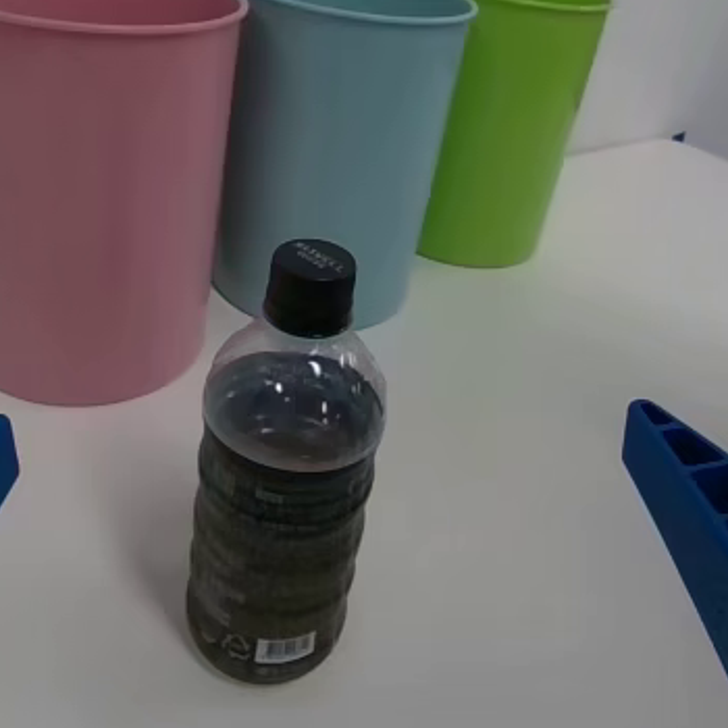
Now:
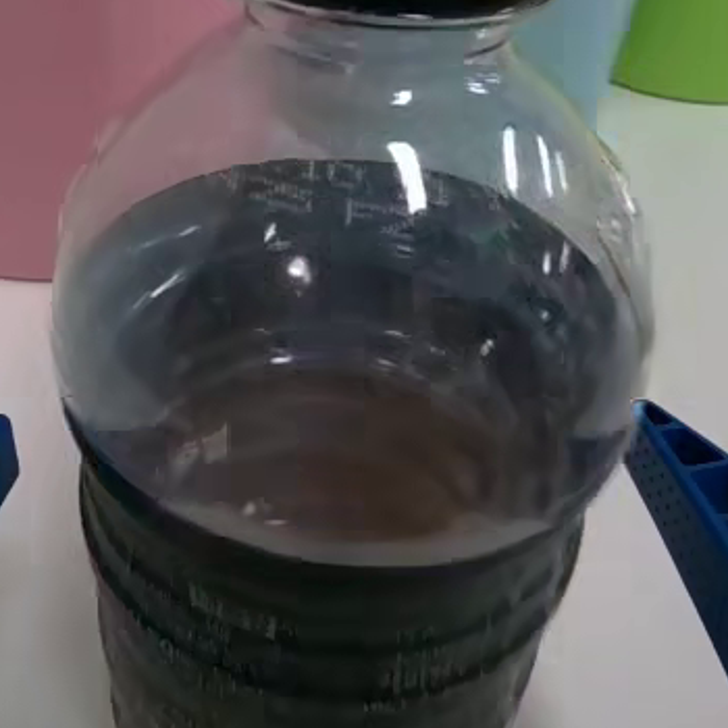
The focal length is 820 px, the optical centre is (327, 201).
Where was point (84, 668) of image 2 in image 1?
[151, 592]
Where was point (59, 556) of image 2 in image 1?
[126, 546]
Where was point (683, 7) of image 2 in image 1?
[458, 210]
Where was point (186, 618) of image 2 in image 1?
[250, 500]
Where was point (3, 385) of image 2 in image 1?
[71, 463]
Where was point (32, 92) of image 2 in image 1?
[90, 296]
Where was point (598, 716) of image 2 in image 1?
[393, 594]
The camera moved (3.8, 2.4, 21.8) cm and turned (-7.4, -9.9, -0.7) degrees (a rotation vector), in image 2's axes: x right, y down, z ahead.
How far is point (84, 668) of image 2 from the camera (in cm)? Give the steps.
Match in image 1: (151, 592)
Lens distortion: small
With the camera's turn undone = (151, 592) rotated by (7.4, 9.9, 0.7) degrees = (297, 461)
Shift in x = 297 - 84 = 213 px
Pixels from centre = 297 - 327 = -30 px
Depth = (focal length * move right - pixels from centre * move ahead) / shift = (820 * 3.8 - (-30) * 21.8) / 213 = (3116 - (-654)) / 213 = 3770 / 213 = 17.7 cm
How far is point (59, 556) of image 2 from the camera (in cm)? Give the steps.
Match in image 1: (126, 546)
Lens distortion: small
With the camera's turn undone = (126, 546) rotated by (7.4, 9.9, 0.7) degrees = (274, 418)
Shift in x = 274 - 59 = 215 px
Pixels from centre = 274 - 327 = -53 px
Depth = (focal length * move right - pixels from centre * move ahead) / shift = (820 * 3.8 - (-53) * 21.8) / 215 = (3116 - (-1155.4)) / 215 = 4271.4 / 215 = 19.9 cm
